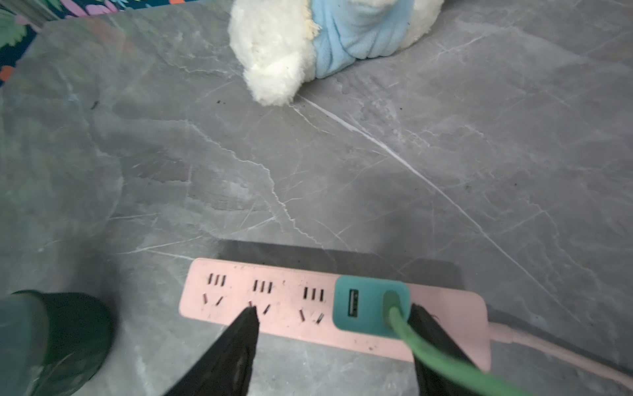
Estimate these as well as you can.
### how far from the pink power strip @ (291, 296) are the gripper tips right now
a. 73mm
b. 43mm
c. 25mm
a

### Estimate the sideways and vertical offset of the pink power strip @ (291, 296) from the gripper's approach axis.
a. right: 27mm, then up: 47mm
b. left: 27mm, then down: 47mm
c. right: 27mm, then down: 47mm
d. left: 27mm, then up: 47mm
b

